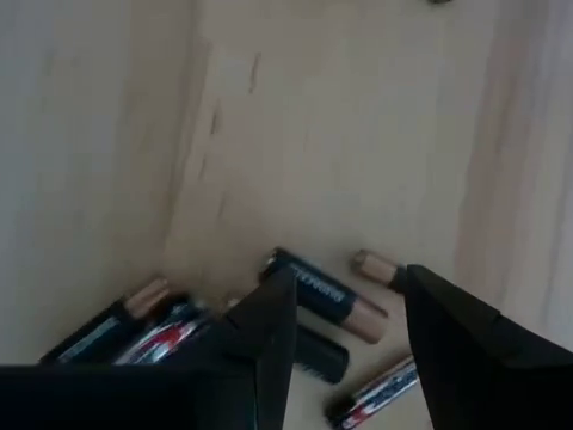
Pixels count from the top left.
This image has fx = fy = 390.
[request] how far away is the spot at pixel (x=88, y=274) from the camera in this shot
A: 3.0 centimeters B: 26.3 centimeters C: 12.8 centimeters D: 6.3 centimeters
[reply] C
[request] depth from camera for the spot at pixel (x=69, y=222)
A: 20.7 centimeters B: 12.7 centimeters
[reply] B
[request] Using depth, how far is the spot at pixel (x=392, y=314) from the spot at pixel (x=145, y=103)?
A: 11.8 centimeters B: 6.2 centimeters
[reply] A
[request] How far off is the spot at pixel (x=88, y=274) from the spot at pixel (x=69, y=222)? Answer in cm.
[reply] 1.8 centimeters.
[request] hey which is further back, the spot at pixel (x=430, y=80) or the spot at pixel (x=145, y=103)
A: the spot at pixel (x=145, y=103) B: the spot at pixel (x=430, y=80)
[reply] B
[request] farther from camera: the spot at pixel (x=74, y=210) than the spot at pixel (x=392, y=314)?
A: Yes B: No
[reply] B
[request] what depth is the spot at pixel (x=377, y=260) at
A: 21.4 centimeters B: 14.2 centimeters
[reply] B
